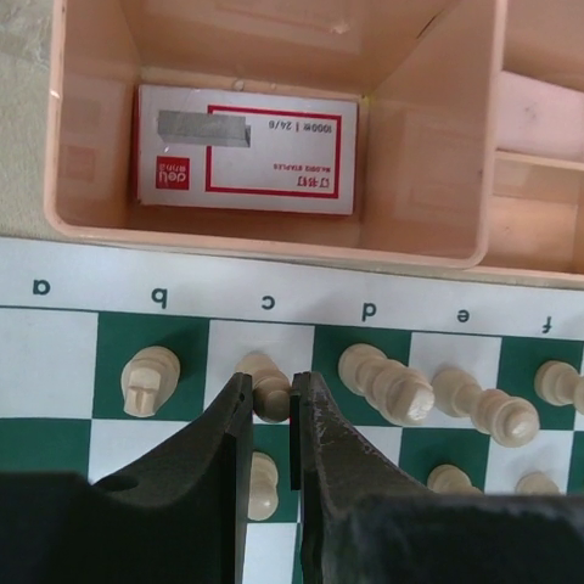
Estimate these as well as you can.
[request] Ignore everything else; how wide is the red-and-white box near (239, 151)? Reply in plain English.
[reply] Best guess: 0.036 m.
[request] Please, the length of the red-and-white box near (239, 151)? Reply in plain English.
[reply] About 0.068 m.
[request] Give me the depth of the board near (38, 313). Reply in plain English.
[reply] The camera is 0.171 m from the board near (38, 313).
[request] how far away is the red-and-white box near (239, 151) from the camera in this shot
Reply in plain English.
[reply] Approximately 0.164 m.
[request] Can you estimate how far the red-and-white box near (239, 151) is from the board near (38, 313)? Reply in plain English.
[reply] roughly 0.085 m
